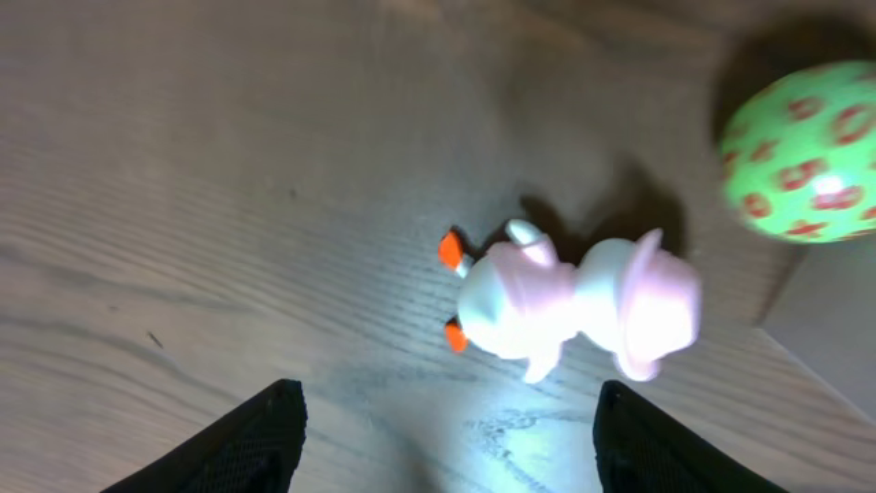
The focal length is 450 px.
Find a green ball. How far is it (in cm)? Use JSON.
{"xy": [798, 141], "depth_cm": 15.0}
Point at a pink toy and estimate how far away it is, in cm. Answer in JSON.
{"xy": [534, 300], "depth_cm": 19.2}
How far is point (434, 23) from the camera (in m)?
0.218
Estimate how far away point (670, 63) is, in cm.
20.3
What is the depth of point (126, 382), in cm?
30.7
